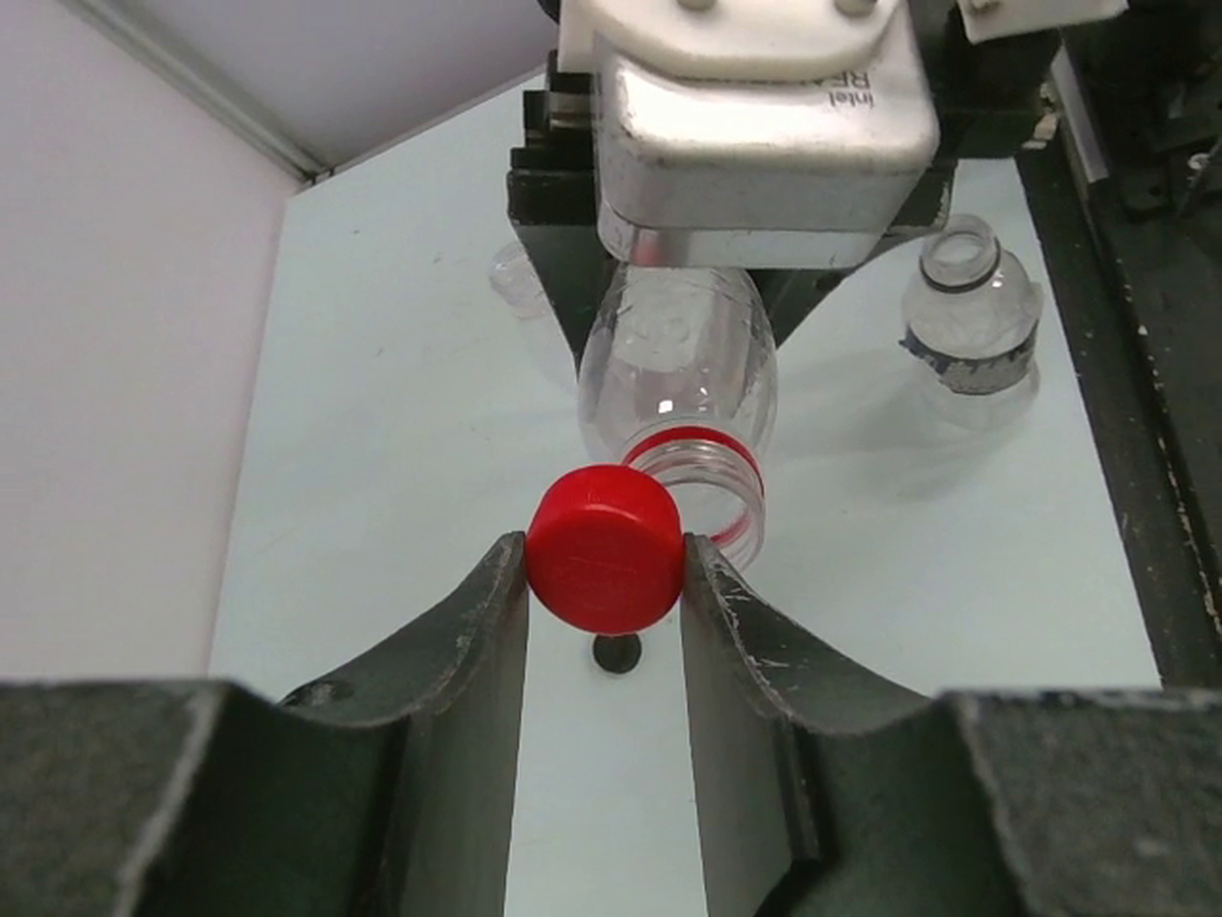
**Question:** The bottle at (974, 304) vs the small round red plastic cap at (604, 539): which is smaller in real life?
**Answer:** The small round red plastic cap

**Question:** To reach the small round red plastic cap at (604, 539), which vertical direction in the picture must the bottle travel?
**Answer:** Down

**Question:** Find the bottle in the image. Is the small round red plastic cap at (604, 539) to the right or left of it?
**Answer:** Left

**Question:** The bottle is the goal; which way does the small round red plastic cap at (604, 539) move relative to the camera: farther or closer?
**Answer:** Farther

